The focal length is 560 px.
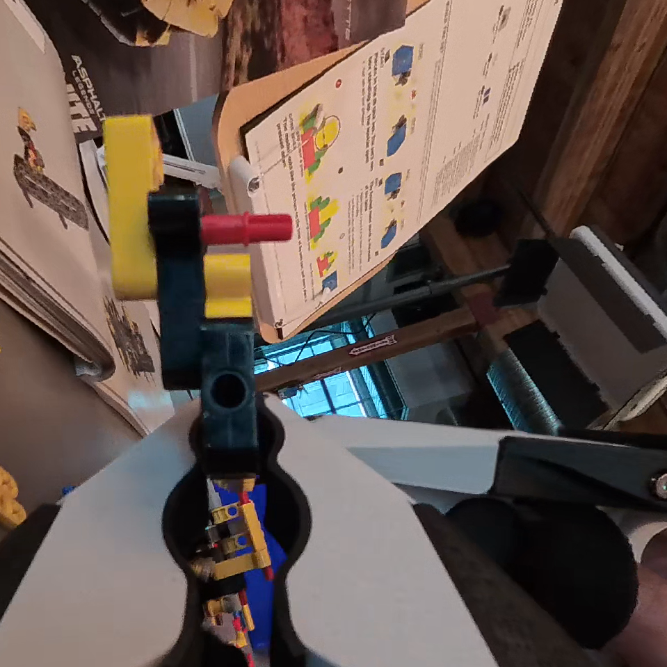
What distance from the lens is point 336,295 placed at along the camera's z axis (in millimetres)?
744

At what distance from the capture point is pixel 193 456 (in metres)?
0.101

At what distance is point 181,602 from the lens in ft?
0.224

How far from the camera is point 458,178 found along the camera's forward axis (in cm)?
80.4

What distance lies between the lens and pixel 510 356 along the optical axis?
4368mm

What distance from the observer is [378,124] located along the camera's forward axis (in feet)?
1.974

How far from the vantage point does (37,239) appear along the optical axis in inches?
9.46

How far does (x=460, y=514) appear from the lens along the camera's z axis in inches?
5.88
